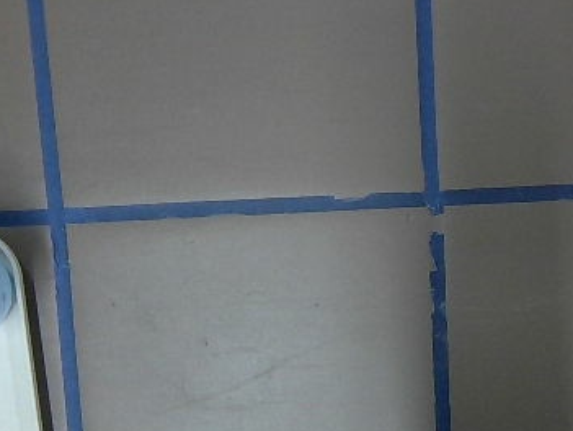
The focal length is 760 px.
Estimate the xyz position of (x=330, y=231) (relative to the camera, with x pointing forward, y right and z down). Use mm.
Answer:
(487, 28, 10)

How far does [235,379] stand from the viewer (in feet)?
1.633

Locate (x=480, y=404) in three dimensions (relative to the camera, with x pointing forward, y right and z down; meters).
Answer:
(0.480, 0.127, 0.124)

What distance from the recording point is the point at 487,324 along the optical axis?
1.565ft

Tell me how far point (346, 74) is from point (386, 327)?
16.4cm

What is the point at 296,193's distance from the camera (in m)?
0.488

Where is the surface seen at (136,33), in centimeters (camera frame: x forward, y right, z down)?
(49.6, -9.2, -11.3)

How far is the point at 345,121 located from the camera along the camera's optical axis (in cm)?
48.3

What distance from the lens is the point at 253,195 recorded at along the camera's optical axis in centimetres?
49.1

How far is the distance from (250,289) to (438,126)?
0.160m

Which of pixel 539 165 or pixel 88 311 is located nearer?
pixel 539 165

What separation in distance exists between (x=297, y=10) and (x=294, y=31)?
0.013 metres

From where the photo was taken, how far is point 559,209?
0.469m

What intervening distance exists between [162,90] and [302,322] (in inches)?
6.75

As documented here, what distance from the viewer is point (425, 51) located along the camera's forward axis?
0.475 metres

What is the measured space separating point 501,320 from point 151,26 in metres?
0.290

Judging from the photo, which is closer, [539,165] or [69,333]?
[539,165]

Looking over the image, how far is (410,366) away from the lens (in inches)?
19.05

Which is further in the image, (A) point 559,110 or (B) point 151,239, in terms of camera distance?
(B) point 151,239

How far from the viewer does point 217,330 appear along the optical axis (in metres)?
0.498

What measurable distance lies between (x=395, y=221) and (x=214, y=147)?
0.407 ft
